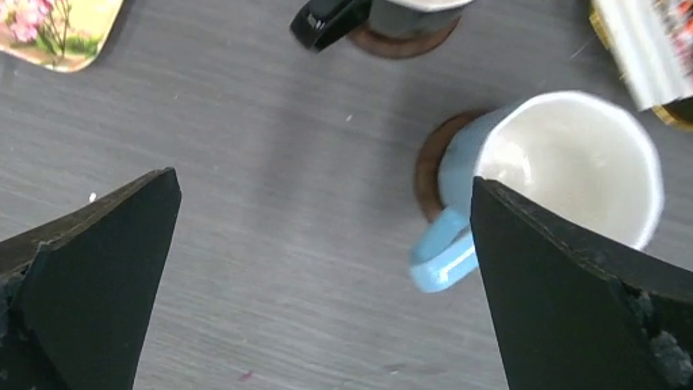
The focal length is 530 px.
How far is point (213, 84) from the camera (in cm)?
34.4
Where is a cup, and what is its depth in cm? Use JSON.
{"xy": [567, 149], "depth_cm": 28.2}
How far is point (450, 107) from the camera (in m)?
0.35
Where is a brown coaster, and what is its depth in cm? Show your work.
Location: (435, 145)
Edges: (419, 208), (460, 113)
Span in the image = sqrt((460 - 419)^2 + (208 - 113)^2) = 103 px
True span: about 6.6 cm
Depth = focal length * true span / span in the image = 530 * 6.6 / 103 = 34.0 cm
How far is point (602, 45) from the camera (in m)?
0.35
